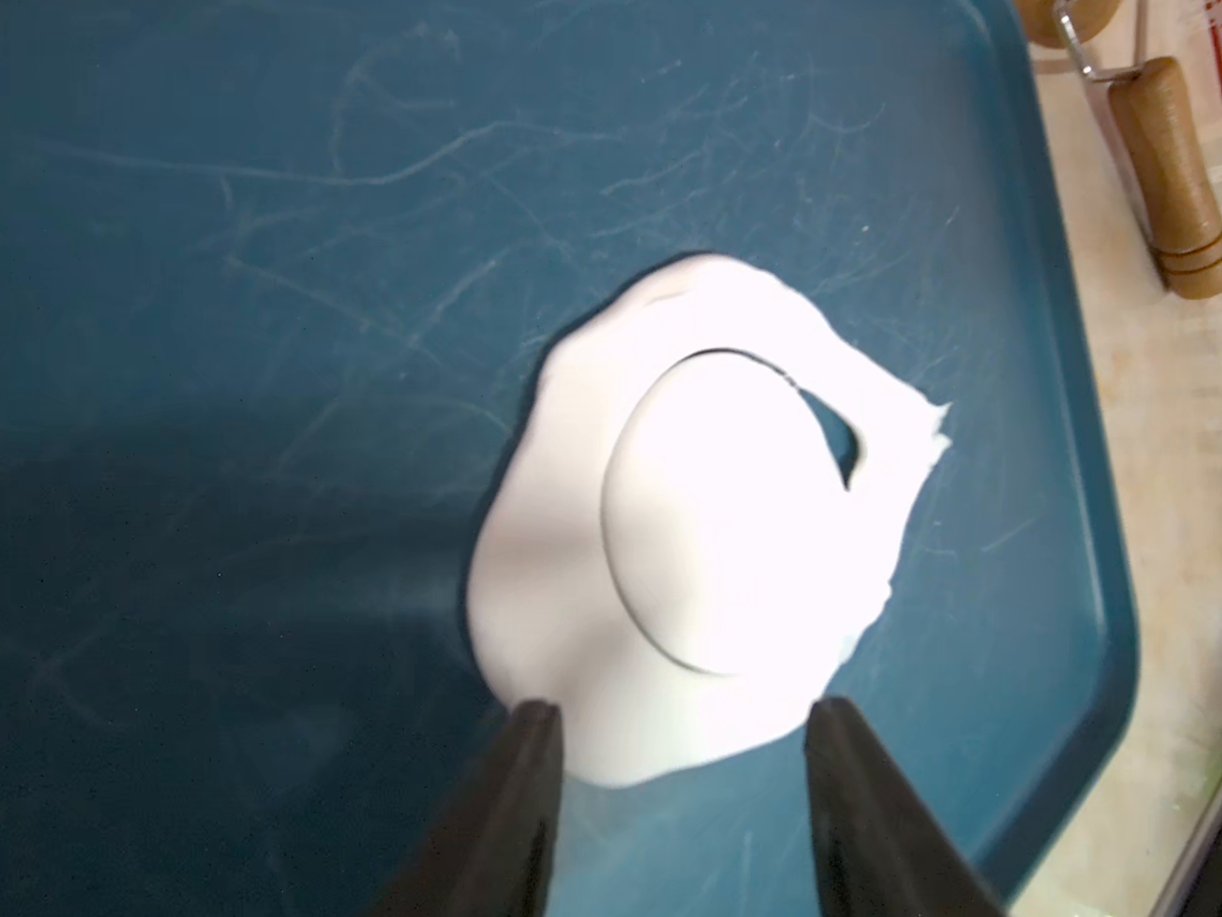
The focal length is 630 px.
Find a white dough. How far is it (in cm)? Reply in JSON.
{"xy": [683, 565], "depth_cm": 12.4}
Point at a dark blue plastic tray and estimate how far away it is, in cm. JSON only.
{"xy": [241, 121], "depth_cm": 9.3}
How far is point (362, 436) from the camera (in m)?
0.097
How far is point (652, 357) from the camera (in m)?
0.127
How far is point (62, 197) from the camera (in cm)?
8.1
